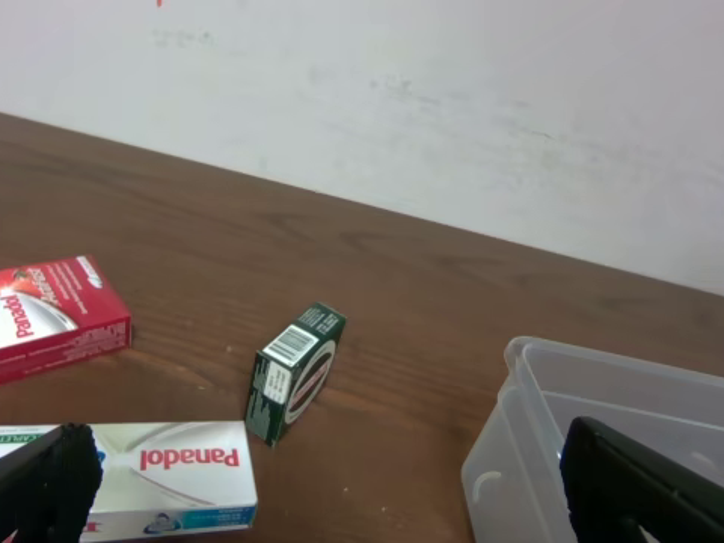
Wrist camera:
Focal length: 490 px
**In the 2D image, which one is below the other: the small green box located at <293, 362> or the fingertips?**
the fingertips

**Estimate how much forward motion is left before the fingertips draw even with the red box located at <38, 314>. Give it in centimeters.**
about 17.7 centimeters

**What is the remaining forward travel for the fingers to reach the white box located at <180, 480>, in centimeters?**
about 9.1 centimeters

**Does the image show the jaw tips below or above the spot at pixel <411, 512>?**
above

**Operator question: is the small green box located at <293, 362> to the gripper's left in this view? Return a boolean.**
true

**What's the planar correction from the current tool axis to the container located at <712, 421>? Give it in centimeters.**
23.0 centimeters to the right; 13.1 centimeters down

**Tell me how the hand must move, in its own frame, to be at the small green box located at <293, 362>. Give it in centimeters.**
1.3 centimeters to the left; 8.5 centimeters down; 14.1 centimeters forward

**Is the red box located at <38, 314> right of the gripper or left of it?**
left

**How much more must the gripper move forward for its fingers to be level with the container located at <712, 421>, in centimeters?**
about 14.6 centimeters

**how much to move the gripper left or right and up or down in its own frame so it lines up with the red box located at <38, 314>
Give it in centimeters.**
16.6 centimeters to the left; 7.7 centimeters down

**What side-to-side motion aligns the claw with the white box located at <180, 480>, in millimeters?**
64 millimeters to the left

